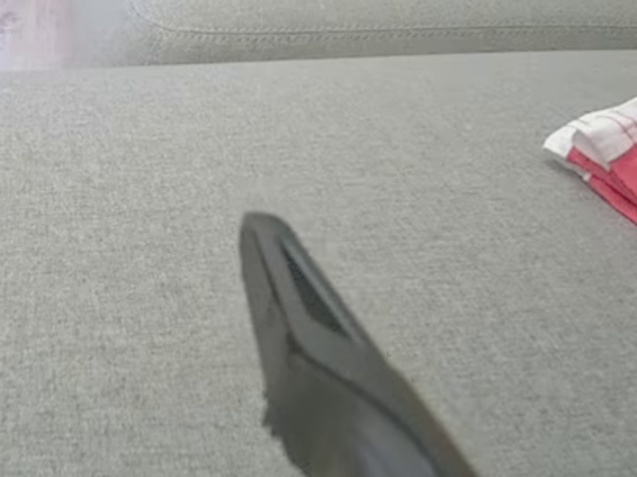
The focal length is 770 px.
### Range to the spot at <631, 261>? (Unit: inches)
11.9

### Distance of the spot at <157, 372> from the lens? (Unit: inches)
8.7

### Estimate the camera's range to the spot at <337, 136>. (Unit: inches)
14.1

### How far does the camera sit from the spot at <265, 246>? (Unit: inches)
4.1

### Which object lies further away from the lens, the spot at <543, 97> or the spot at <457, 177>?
spot at <543, 97>

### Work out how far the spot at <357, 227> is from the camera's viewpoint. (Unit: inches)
11.6

